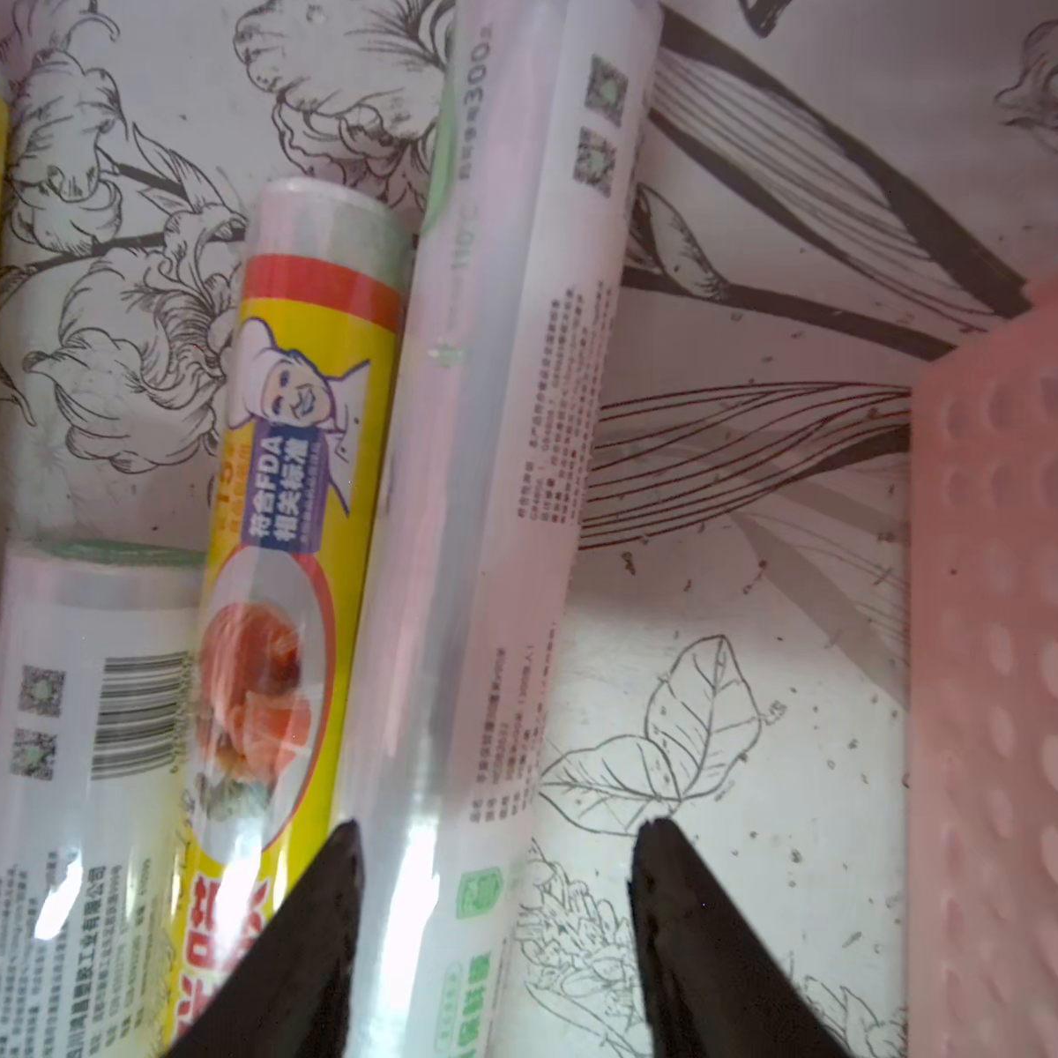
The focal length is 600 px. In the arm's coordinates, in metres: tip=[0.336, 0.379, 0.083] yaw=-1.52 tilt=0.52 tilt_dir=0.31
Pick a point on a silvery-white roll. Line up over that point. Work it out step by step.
Silvery-white roll: pixel (502, 412)
Where the gripper would land: (528, 776)
Offset right in the image: about -0.004 m
Offset up in the image: about 0.072 m
Image right, in the arm's axes = (cos(yaw), sin(yaw)) = (cos(-1.52), sin(-1.52)) = (0.051, -0.999)
Image up, in the arm's axes = (-sin(yaw), cos(yaw)) = (0.999, 0.051)
Move = offset right * image right + offset up * image up = -0.004 * (0.051, -0.999) + 0.072 * (0.999, 0.051) = (0.072, 0.008) m
Target = tip + move = (0.336, 0.379) + (0.072, 0.008) = (0.408, 0.387) m
Length of the move = sqrt(0.072^2 + 0.008^2) = 0.072 m
Lined up before the move (within 0.02 m)? 0.072 >= 0.02, so no
